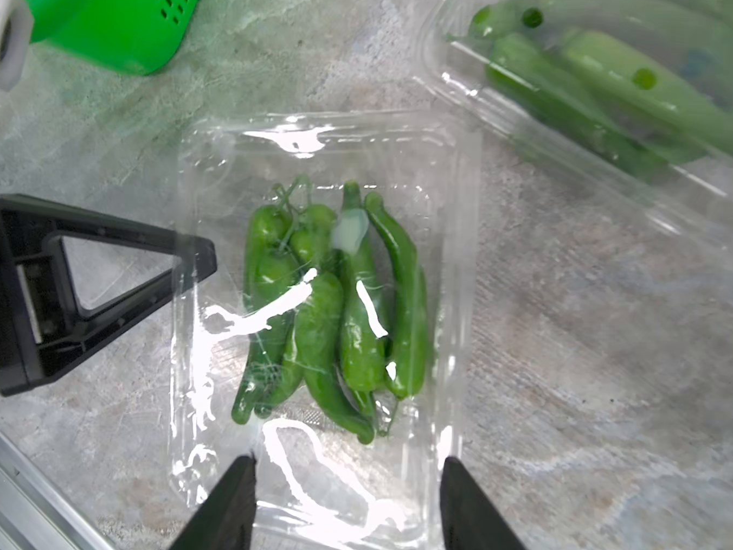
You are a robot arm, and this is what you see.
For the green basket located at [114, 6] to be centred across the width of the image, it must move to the right.
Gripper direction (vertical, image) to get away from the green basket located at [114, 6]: down.
